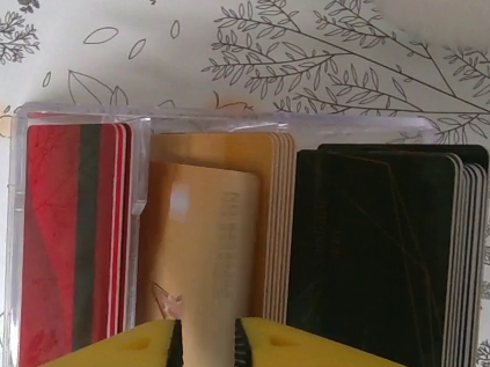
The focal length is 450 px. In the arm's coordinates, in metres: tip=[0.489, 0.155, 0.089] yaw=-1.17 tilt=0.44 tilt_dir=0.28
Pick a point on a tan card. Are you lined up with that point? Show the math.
Tan card: at (206, 226)
Going straight down, the gripper lands at: (204, 314)
Offset right in the picture ≈ 0.000 m
Offset up in the picture ≈ 0.022 m
Picture right, in the arm's axes = (cos(yaw), sin(yaw)) = (cos(-1.17), sin(-1.17)) = (0.390, -0.921)
Picture up, in the arm's axes = (-sin(yaw), cos(yaw)) = (0.921, 0.390)
Move = offset right · picture right + offset up · picture up = 0.000 · (0.390, -0.921) + 0.022 · (0.921, 0.390) = (0.020, 0.009) m
New position = tip + move = (0.489, 0.155) + (0.020, 0.009) = (0.509, 0.164) m
Length of the move = √(0.020² + 0.009²) = 0.022 m
Lined up (within 0.02 m)? 0.022 ≥ 0.02, so no
